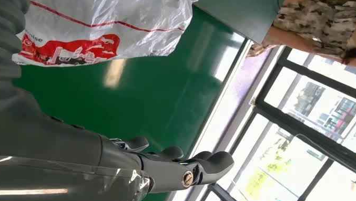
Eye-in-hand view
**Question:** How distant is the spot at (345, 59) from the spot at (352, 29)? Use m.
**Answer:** ~0.112m

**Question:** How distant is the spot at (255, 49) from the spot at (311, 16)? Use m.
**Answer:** ~0.228m

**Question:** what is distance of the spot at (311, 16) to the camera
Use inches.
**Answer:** ~33.2in

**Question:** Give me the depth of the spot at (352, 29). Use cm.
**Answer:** ~80.4cm

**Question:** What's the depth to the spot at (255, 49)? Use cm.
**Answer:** ~95.3cm

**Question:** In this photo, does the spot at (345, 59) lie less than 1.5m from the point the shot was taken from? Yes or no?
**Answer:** yes

